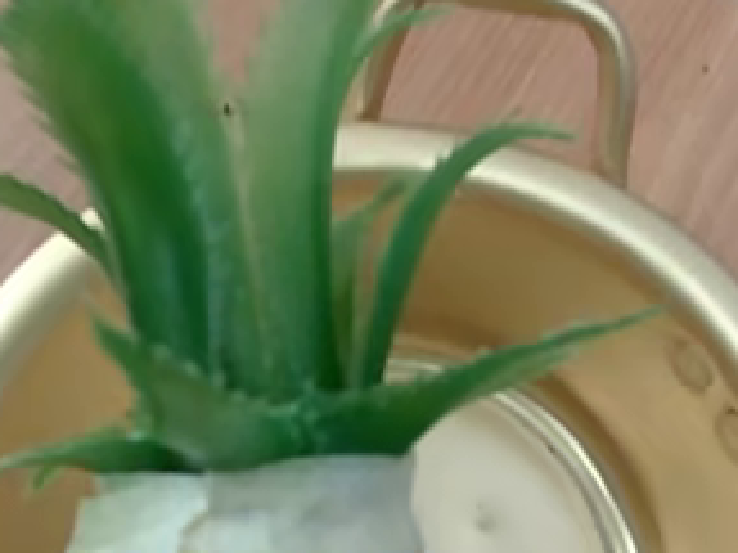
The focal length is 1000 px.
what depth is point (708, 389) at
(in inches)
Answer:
Approx. 6.9 in
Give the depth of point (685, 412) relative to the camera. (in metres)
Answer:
Approx. 0.185 m
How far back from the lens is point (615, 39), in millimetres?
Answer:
Approx. 282 mm
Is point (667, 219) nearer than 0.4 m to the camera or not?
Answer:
Yes
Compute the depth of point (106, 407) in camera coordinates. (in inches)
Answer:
Approx. 7.8 in
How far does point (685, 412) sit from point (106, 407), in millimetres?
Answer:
Approx. 113 mm
